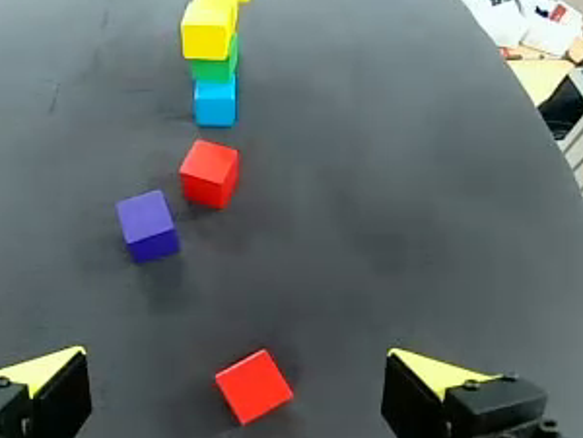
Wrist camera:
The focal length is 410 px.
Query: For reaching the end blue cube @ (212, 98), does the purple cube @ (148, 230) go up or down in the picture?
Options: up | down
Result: up
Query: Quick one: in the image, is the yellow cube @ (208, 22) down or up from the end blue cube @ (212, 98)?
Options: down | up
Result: up
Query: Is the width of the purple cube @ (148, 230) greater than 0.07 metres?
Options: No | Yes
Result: No
